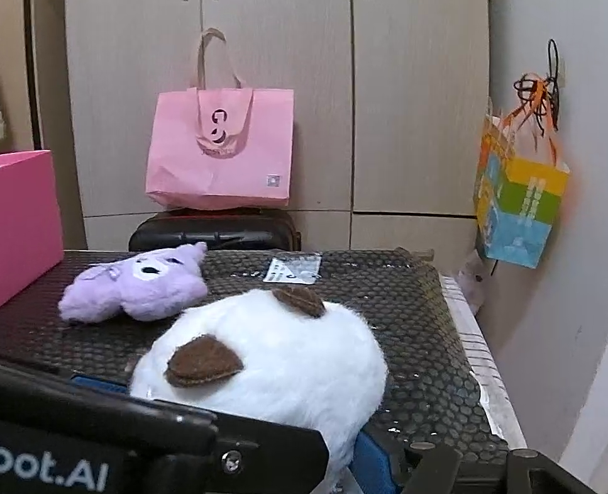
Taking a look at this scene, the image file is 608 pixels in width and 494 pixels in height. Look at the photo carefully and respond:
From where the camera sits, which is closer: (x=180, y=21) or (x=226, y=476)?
(x=226, y=476)

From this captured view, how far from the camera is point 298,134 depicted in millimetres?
1110

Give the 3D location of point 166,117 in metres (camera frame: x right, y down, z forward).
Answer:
(-0.302, -0.301, 1.007)

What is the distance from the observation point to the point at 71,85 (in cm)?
104.4

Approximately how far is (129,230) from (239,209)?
33.1 centimetres

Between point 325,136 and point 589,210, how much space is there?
64.2cm

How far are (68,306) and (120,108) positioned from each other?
91.4cm

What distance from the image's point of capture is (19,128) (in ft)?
3.833

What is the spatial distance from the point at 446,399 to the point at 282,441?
0.537ft

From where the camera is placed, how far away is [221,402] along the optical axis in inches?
3.99

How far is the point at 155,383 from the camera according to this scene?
10.7 cm

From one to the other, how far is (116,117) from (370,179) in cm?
64.3

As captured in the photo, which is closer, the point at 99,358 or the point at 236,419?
the point at 236,419

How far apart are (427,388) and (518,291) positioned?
2.614ft

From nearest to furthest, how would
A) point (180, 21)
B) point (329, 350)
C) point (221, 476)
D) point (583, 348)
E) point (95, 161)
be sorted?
point (221, 476)
point (329, 350)
point (583, 348)
point (180, 21)
point (95, 161)

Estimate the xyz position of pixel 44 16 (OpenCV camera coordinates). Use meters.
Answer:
(-0.731, -0.724, 1.127)

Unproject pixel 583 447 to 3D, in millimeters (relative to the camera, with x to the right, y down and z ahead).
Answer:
(477, 305, 627)

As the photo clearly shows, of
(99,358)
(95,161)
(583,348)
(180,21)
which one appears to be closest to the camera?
(99,358)

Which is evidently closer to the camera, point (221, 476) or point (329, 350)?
point (221, 476)

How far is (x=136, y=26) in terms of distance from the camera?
39.61 inches

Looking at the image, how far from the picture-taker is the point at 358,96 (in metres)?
1.083

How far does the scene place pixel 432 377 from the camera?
25.3 centimetres

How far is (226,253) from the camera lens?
1.364ft
